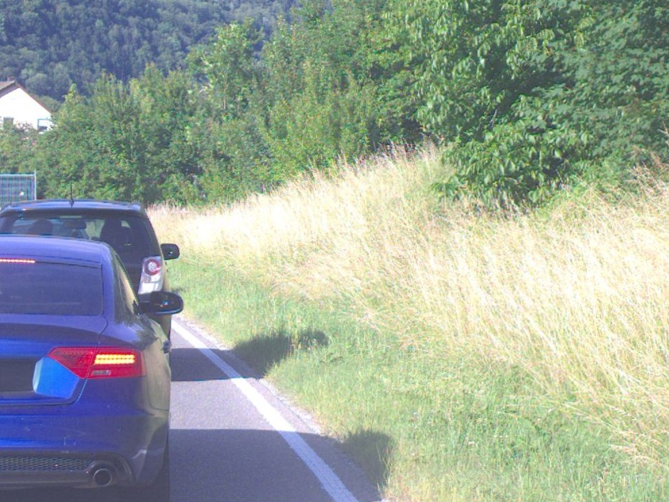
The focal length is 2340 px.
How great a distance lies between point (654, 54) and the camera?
92.7 feet

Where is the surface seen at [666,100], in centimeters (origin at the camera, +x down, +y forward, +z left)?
(-183, 2870, -405)

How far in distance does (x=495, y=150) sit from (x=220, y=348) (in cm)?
1133

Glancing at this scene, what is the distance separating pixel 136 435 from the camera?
1053 cm

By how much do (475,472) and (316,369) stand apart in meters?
7.75

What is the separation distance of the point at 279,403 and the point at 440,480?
248 inches

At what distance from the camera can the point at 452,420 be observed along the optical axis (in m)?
14.8

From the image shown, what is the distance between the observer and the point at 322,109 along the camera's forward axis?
58.6m

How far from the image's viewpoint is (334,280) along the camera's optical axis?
1238 inches

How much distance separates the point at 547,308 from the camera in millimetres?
21049

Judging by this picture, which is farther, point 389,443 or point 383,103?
point 383,103

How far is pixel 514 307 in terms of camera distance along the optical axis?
802 inches

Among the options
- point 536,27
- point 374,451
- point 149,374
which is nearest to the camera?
point 149,374

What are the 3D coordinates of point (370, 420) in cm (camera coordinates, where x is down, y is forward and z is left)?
(115, 1595, -25)

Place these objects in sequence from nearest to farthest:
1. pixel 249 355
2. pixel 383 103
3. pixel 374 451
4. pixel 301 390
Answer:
pixel 374 451
pixel 301 390
pixel 249 355
pixel 383 103

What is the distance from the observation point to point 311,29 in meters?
64.3

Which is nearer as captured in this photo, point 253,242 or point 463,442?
point 463,442

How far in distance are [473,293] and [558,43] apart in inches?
485

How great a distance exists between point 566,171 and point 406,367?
17232 millimetres

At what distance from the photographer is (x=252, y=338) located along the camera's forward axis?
86.3 ft

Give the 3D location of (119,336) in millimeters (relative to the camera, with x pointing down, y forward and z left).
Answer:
(384, 10644, 978)

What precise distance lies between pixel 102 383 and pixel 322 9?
203 feet

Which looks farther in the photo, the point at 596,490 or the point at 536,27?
the point at 536,27
